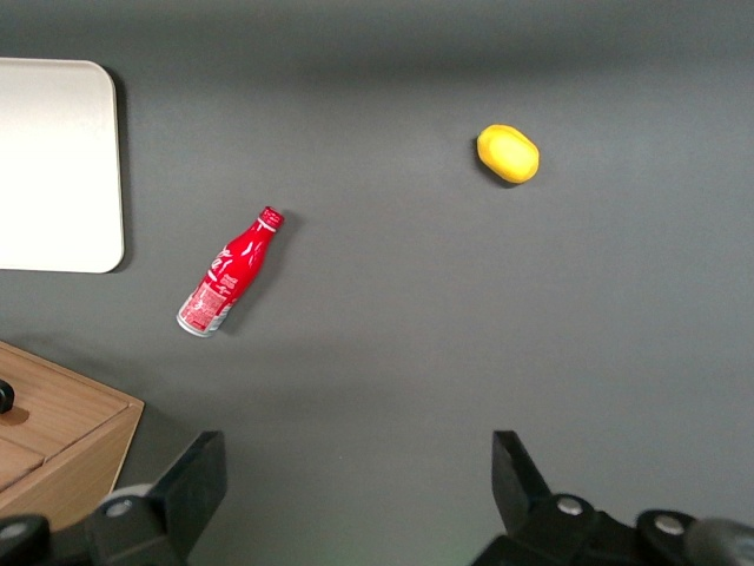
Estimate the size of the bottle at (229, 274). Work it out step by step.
Real size ≈ 18.8 cm
Edge pixels: (188, 330), (277, 211)
Apparent size = √((277 − 188)² + (330 − 211)²) = 149 px
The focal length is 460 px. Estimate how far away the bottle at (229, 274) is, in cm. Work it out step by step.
Distance from the camera = focal length × real size / apparent size = 460 × 18.8 / 149 = 58.0 cm
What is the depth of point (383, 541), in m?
0.667
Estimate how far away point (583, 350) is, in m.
0.614
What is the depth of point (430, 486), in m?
0.651
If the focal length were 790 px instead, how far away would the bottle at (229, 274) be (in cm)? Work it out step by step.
Distance from the camera = focal length × real size / apparent size = 790 × 18.8 / 149 = 99.7 cm
